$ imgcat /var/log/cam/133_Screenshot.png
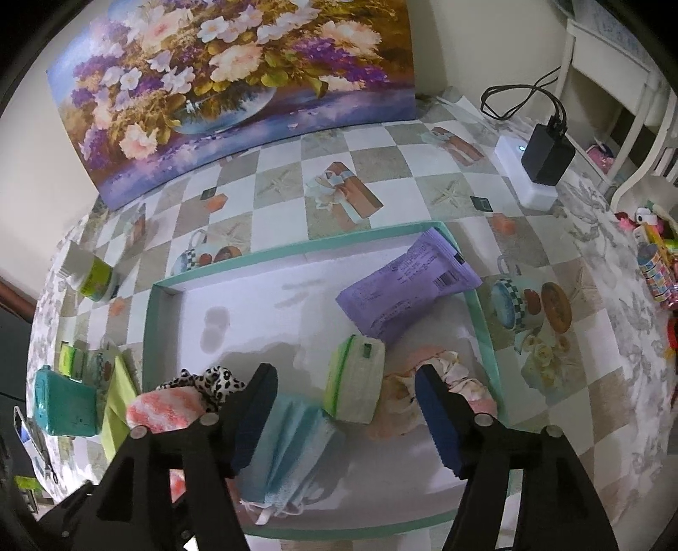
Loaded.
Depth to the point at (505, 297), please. 8.0 inches
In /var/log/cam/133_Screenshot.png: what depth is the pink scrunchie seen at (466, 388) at 6.0 inches
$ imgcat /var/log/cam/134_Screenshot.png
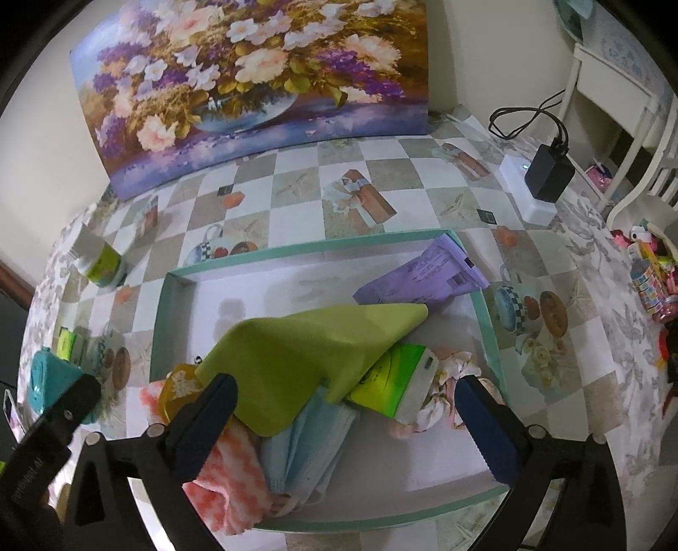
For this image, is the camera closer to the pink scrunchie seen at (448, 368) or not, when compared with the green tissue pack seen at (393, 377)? no
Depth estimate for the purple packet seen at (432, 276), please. 8.0 inches
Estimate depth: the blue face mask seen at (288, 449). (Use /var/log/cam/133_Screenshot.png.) 6.2 inches
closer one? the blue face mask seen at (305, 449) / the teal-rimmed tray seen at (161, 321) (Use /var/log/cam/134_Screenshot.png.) the blue face mask
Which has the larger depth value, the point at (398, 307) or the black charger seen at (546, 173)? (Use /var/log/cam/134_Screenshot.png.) the black charger seen at (546, 173)
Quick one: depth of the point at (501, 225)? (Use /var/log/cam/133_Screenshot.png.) 9.2 inches
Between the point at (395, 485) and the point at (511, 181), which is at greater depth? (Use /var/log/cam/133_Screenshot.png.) the point at (511, 181)
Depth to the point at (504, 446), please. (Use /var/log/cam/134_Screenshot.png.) 2.4 inches
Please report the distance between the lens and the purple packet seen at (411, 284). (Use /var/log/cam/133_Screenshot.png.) 7.5 inches
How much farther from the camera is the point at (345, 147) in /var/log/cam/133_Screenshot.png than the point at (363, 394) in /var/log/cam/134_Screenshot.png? 5.6 inches
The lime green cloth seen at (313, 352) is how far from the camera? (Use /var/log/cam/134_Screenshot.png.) 6.3 inches
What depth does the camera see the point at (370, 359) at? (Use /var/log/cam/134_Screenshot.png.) 6.0 inches
